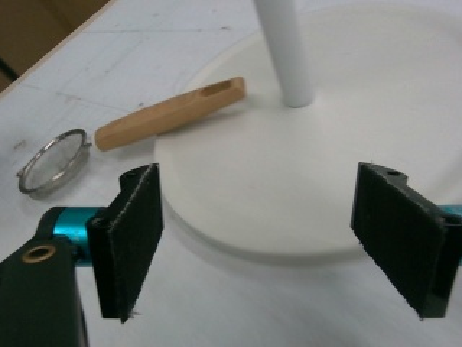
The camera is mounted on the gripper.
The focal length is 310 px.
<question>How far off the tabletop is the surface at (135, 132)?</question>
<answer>It's 0.9 in up.</answer>
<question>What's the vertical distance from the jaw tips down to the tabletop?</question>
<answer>The drop is 2.0 in.</answer>
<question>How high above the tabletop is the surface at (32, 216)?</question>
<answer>Its height is 0.0 in.</answer>
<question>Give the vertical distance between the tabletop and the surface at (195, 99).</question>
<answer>It's 1.2 in up.</answer>
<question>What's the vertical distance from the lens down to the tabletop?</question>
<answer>The camera is at 5.5 in.</answer>
